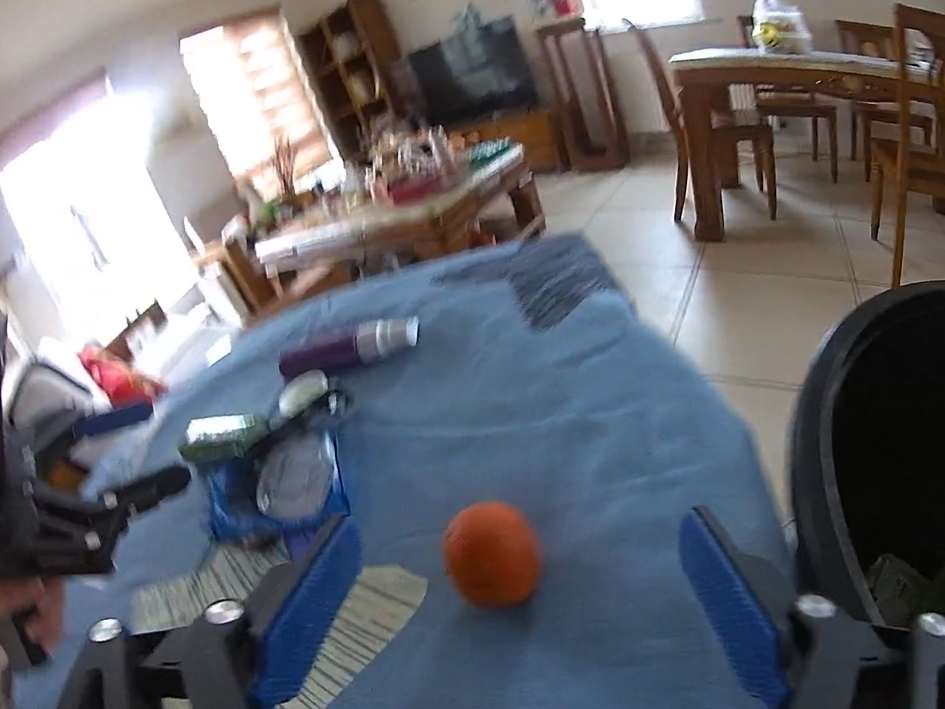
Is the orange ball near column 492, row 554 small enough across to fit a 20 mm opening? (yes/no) No
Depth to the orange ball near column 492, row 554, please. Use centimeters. 13.4 cm, roughly.
